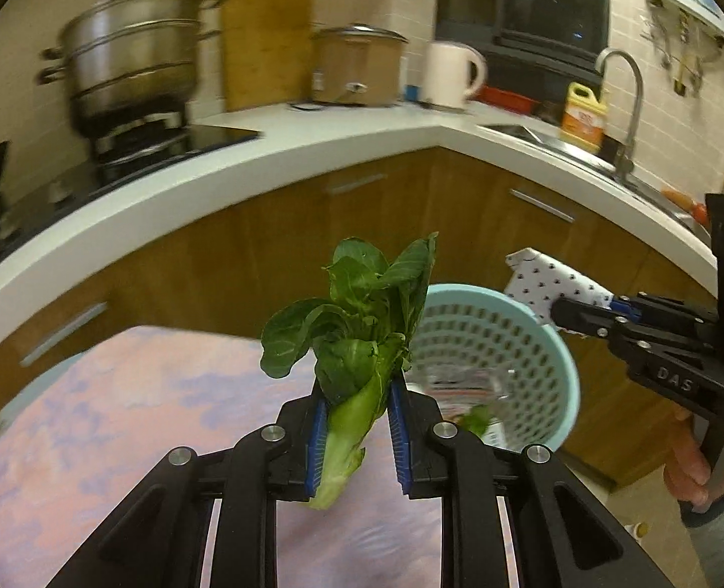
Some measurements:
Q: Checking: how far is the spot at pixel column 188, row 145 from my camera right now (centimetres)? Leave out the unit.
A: 37.0
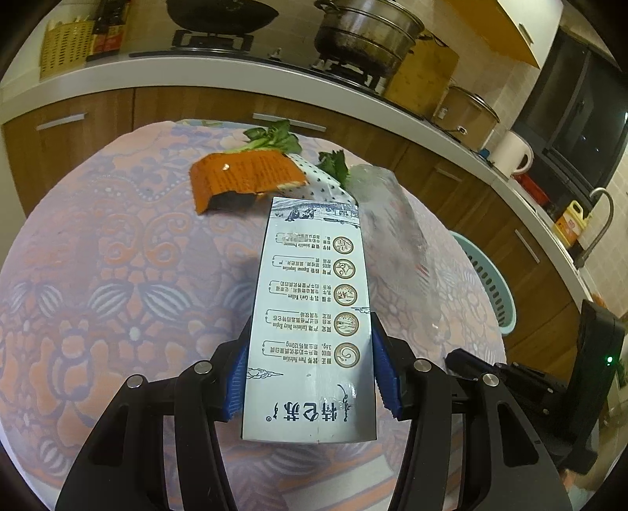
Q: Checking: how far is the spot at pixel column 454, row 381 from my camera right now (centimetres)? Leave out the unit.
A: 7.0
